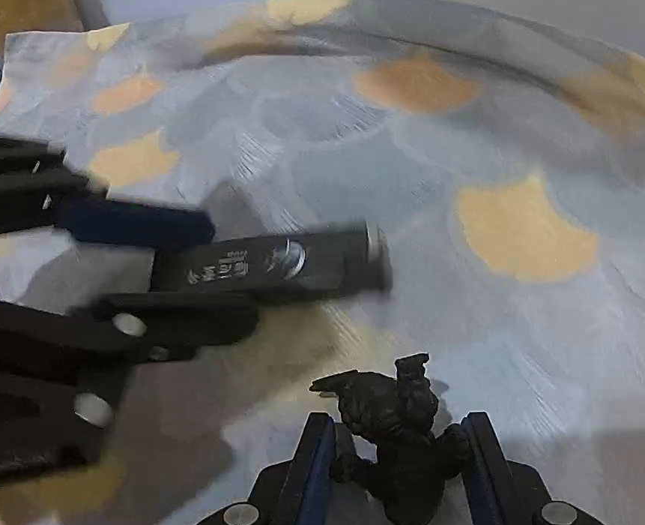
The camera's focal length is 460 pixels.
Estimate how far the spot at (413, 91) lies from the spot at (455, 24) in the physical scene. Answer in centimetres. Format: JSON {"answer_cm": 4.0}
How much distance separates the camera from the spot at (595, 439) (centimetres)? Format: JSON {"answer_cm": 11.0}
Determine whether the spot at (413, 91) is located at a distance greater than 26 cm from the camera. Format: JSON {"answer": false}
